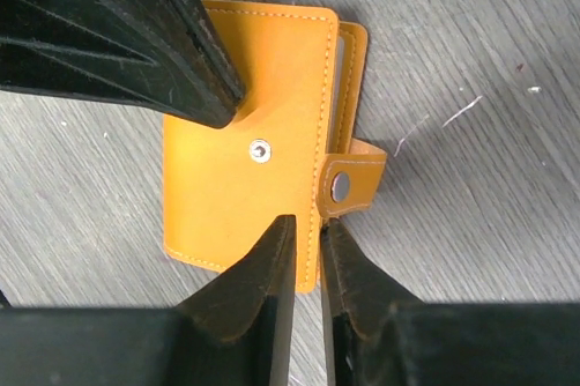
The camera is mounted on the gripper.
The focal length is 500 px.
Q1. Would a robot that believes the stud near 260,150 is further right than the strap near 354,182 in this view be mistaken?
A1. yes

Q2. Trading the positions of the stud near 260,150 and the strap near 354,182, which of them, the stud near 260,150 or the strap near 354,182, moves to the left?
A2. the strap

